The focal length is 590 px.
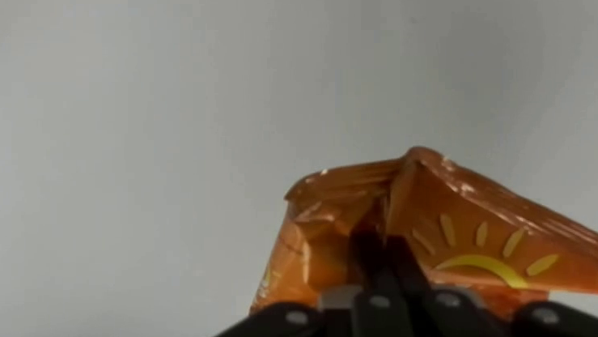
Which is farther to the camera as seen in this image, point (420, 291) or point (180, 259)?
point (180, 259)

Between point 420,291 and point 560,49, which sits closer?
point 420,291

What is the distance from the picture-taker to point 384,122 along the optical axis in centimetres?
26.6

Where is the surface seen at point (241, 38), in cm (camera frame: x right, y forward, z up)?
(-2.5, 25.8, 5.6)

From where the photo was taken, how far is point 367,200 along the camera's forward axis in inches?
6.49

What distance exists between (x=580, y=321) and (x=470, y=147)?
15.7 centimetres

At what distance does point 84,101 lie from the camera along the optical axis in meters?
0.259

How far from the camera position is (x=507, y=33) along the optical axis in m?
0.263

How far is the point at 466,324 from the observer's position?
0.117 metres

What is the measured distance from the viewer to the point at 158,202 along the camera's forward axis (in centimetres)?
26.6

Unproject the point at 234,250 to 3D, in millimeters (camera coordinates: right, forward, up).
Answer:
(-30, 271, -38)

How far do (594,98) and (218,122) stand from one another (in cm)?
16.5

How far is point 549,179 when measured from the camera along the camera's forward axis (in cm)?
27.3

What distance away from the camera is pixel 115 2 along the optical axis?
0.833ft

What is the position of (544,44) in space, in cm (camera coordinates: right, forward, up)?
(10.5, 26.5, 5.3)

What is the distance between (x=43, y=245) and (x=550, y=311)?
0.223 meters

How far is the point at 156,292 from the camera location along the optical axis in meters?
0.272

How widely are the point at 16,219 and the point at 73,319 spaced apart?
5.3 cm

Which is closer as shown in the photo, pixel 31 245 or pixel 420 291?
pixel 420 291

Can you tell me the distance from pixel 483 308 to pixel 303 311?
1.54 inches

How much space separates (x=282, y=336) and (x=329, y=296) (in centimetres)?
3.4
